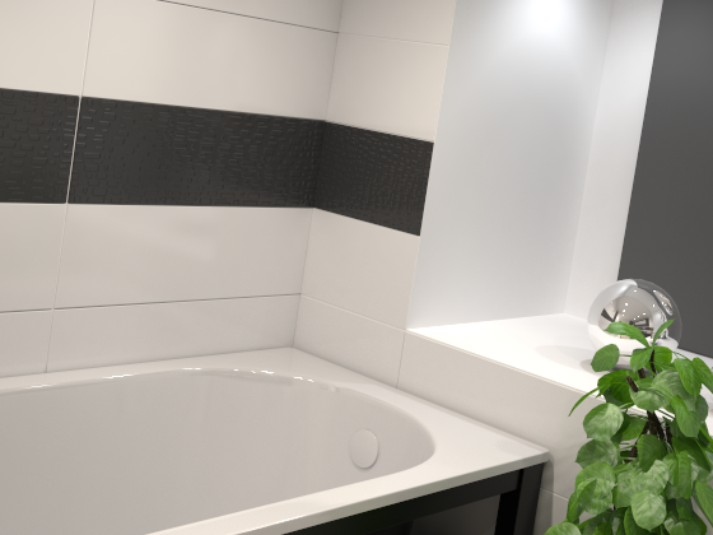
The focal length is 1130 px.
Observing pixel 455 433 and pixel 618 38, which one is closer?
pixel 455 433

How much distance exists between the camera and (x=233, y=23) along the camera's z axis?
3.19m

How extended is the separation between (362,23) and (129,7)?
2.60 ft

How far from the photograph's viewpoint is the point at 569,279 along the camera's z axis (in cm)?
394

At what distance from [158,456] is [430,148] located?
3.79 ft

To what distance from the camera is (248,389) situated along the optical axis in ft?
11.0

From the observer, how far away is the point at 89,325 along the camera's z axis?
10.1 feet

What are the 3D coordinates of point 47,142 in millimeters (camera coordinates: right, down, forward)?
(-782, -318, 2858)

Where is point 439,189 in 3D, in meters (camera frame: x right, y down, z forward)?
(0.25, -0.23, 3.31)

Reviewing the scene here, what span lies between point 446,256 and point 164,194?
0.86 m

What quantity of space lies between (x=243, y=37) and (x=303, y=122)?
1.21 feet

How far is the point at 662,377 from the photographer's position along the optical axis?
2.49 m

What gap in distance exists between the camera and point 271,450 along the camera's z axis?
11.0 feet

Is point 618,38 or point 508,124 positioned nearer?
point 508,124

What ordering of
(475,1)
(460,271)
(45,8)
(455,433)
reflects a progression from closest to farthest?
(45,8) < (455,433) < (475,1) < (460,271)

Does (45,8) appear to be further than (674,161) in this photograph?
No

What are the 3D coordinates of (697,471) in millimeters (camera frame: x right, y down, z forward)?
(732, 436, 2464)

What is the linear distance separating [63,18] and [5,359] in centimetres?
88

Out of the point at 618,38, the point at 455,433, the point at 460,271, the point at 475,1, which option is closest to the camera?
the point at 455,433

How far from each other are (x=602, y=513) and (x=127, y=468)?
4.21 ft

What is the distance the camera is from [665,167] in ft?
11.9

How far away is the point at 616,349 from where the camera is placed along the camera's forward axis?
259 centimetres

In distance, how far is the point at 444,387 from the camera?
3246 mm
